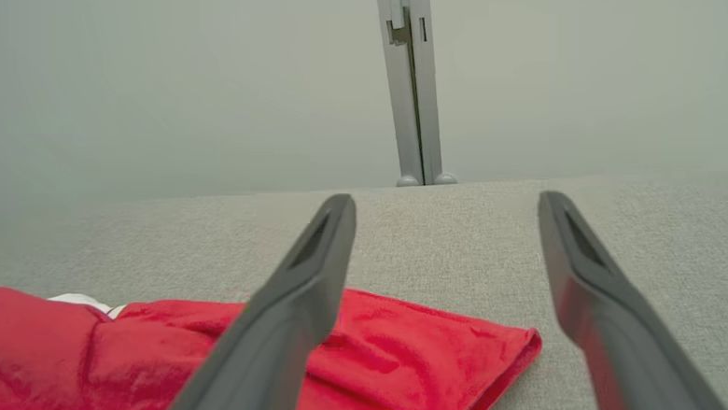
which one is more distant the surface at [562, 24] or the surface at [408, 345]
The surface at [562, 24].
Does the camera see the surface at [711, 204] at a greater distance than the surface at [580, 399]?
Yes.
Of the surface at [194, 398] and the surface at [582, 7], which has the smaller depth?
The surface at [194, 398].
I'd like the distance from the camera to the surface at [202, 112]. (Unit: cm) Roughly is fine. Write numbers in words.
Eighty-one centimetres.
